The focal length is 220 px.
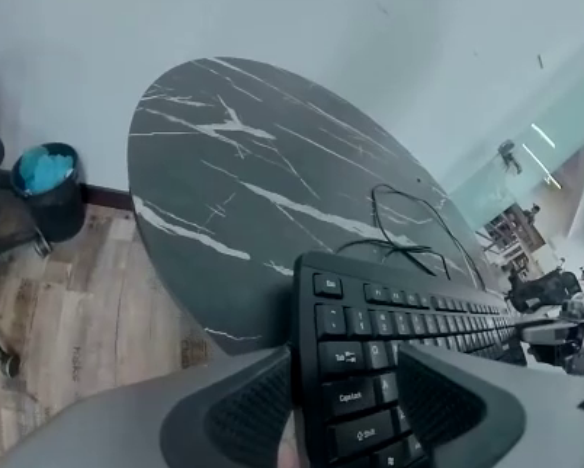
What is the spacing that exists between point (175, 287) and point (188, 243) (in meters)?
0.029

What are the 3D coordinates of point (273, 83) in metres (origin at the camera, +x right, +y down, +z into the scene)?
(-0.047, -0.294, 0.395)

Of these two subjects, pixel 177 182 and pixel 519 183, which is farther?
pixel 519 183

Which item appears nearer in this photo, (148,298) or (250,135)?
(250,135)

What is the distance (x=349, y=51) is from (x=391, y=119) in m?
0.293

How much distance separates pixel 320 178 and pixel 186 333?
0.745 meters

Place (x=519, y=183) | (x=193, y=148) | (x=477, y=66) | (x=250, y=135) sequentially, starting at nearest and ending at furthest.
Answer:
(x=193, y=148) → (x=250, y=135) → (x=477, y=66) → (x=519, y=183)

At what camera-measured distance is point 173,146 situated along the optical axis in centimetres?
17.7

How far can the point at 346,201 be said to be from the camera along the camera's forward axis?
0.253 metres

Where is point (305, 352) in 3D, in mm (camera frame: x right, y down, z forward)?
(5, 54, 94)

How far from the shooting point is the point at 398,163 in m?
0.499

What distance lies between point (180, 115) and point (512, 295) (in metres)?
3.289

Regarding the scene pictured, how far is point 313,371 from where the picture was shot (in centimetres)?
8.9

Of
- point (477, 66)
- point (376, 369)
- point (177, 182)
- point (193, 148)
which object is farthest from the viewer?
point (477, 66)

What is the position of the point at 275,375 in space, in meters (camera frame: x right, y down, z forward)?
(-0.008, 0.053, 0.076)

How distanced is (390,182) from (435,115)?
0.599 metres

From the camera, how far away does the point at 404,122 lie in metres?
0.704

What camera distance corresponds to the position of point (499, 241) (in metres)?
2.911

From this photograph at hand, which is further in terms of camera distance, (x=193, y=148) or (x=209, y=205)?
(x=193, y=148)

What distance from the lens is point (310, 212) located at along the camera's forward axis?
0.207 meters

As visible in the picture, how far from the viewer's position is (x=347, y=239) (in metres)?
0.210

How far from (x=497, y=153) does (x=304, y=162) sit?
40.04 inches

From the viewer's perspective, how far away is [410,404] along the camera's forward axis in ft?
0.220
